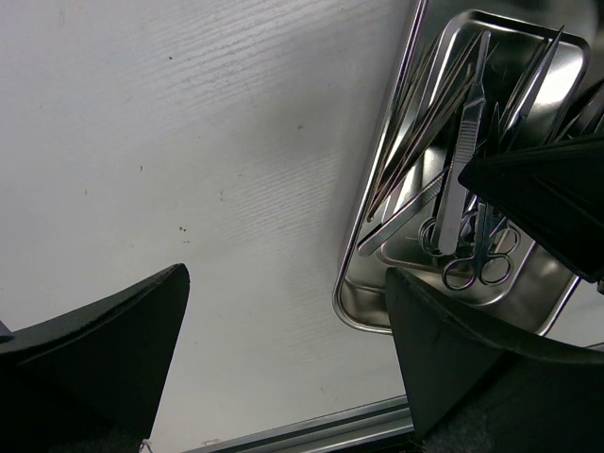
<question>what depth is the surface at (223,106) at
Give it in cm. Just the number.</question>
<answer>23.6</answer>
<question>depth of the surface at (346,71)
Give it in cm. Just the number.</question>
<answer>22.8</answer>
<question>Compute the depth of the surface at (25,230) in camera coordinates. Give it in cm. Just the number.</question>
<answer>27.2</answer>
<question>The surface at (479,120) and the surface at (39,373): which of them is farther from the lens?</question>
<answer>surface at (479,120)</answer>
<question>Camera distance of the surface at (242,80) (cm)? Just the number.</question>
<answer>23.0</answer>
<question>What depth does the camera see the surface at (388,327) at (cm)? Just the number.</question>
<answer>26.1</answer>
